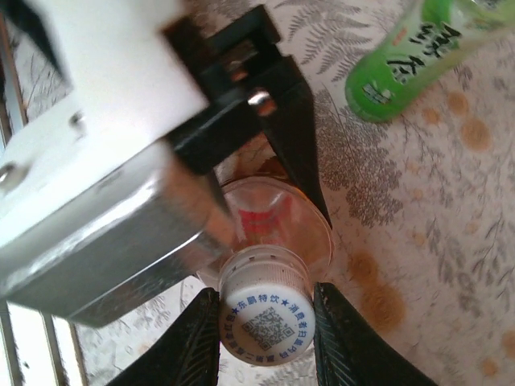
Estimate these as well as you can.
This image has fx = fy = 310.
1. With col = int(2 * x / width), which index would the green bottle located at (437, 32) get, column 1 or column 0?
column 1
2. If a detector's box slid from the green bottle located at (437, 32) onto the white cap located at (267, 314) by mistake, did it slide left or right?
left
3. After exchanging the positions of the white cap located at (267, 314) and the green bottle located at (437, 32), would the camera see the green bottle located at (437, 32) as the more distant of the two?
no
